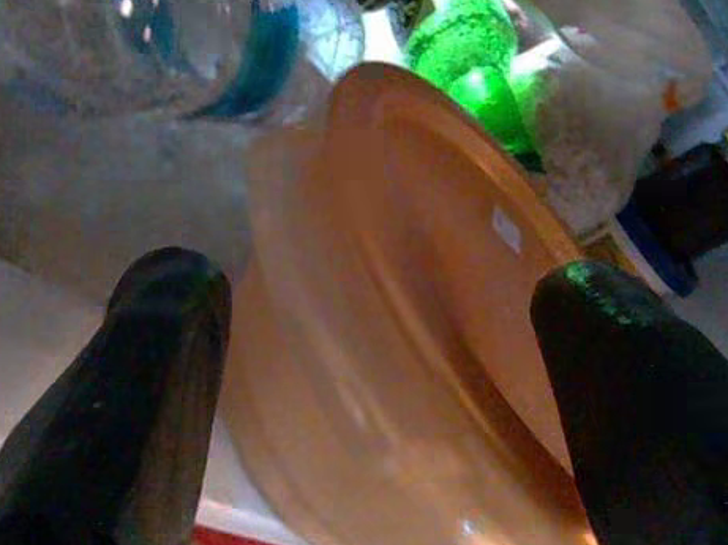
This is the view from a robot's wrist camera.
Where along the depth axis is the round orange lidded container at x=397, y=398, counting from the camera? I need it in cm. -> It's about 9.6 centimeters away.
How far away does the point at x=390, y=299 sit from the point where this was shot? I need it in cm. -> The point at x=390, y=299 sits about 10.2 centimeters away.
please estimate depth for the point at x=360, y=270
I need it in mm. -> Roughly 103 millimeters.
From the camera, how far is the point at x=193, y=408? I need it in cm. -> The camera is 7.9 centimeters from the point at x=193, y=408.
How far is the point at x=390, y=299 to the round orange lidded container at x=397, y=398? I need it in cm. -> approx 1.6 centimeters
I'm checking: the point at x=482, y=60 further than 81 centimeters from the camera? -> no
